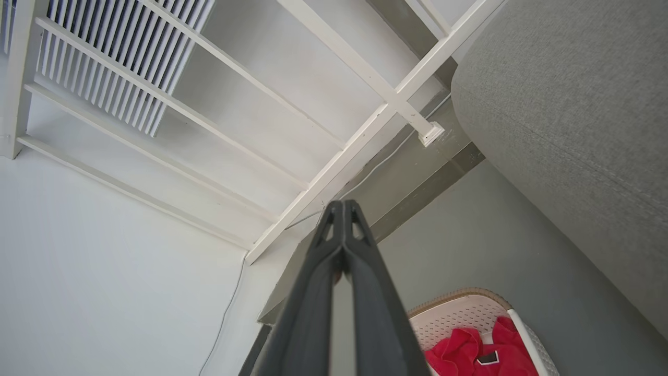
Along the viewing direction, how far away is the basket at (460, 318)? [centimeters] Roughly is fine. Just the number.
43
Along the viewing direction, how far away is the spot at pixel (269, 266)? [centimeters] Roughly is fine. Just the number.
110
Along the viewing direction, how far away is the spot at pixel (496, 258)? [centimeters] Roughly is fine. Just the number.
51
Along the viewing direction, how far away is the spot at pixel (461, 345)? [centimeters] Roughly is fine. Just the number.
44
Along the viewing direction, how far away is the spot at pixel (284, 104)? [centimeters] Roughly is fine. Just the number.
70
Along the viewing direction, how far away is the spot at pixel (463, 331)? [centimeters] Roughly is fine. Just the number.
43
